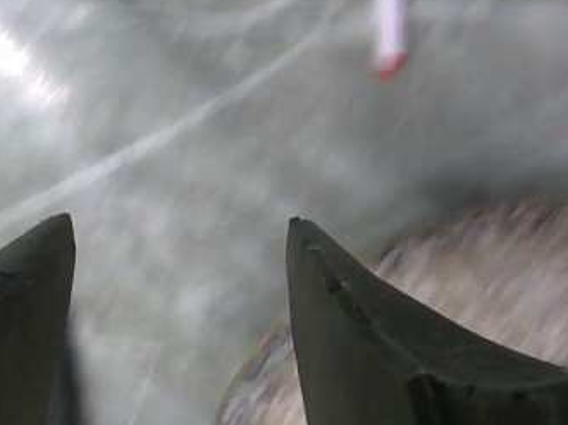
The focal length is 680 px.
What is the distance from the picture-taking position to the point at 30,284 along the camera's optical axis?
0.112 meters

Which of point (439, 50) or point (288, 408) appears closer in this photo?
point (439, 50)

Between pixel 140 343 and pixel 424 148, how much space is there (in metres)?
0.148

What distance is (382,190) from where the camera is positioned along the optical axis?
0.275 metres

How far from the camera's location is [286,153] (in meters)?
0.272

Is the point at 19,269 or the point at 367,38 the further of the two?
the point at 367,38

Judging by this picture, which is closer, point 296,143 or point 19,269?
point 19,269

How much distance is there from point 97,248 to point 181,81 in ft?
0.269

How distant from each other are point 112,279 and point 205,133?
3.06 inches

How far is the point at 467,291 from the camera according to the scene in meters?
0.278

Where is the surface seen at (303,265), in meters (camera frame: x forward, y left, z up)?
(0.126, -0.003, -0.010)

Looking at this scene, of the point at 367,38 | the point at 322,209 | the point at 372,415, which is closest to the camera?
the point at 372,415

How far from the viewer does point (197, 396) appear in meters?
0.308

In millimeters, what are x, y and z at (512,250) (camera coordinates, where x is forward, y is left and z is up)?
(267, -84, -13)

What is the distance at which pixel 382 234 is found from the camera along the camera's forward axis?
28.1 centimetres

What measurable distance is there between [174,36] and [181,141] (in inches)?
1.67

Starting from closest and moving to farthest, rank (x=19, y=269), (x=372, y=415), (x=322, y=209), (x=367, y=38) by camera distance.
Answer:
(x=372, y=415)
(x=19, y=269)
(x=367, y=38)
(x=322, y=209)

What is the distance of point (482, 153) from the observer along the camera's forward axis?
0.884 feet

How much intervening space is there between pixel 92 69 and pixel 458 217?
0.153 metres

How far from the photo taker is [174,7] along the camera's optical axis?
0.835ft

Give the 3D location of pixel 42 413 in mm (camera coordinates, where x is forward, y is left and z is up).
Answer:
(123, 45, -37)

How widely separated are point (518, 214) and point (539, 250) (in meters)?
0.020

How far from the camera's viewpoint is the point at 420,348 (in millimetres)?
81
